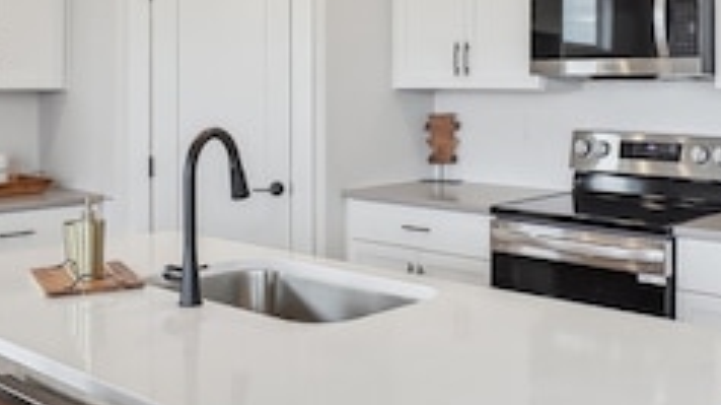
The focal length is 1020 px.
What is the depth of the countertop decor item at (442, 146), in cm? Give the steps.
Opposite edges: (441, 111), (441, 181)
True size ≈ 33.0 cm
Apparent size = 181 - 111 = 70 px
Distance from the camera = focal length · true size / apparent size = 1020 · 33.0 / 70 = 480.9 cm
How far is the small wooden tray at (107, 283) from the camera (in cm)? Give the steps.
Opposite edges: (34, 283), (137, 273)
True size ≈ 24.1 cm
Apparent size = √((137 - 34)² + (283 - 273)²) = 103 px
Distance from the camera = focal length · true size / apparent size = 1020 · 24.1 / 103 = 238.7 cm
